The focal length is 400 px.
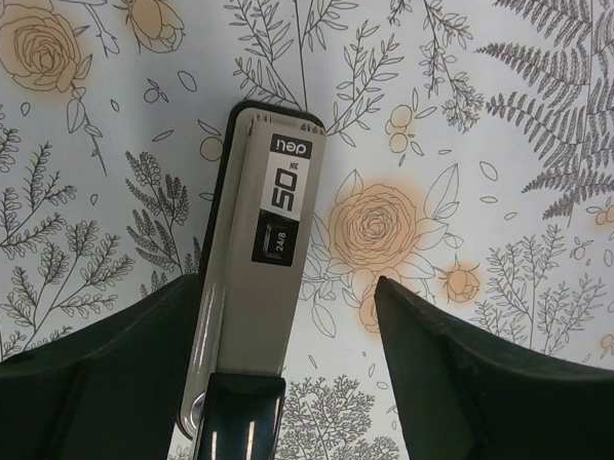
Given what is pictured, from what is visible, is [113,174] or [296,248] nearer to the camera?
[296,248]

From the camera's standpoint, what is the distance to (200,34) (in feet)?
0.462

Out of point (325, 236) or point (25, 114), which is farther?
point (325, 236)

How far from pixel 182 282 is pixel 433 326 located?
79 millimetres

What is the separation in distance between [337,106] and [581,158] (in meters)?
0.120

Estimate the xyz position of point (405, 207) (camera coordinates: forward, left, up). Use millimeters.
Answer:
(178, -43, 10)

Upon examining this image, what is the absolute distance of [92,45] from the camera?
0.441 ft

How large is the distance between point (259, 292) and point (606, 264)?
191 mm

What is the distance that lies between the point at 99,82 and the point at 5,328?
0.106m

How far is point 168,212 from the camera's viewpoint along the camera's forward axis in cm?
15.7

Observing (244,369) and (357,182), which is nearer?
(244,369)

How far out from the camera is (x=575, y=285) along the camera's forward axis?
213mm

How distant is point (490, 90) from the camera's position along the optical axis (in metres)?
0.170

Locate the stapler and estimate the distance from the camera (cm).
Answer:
(253, 284), 12.6 cm

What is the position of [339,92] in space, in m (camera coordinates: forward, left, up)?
(0.157, -0.012, 0.053)

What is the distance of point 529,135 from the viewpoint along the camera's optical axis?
0.592ft

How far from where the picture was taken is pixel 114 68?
13.8cm

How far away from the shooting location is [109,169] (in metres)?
0.147
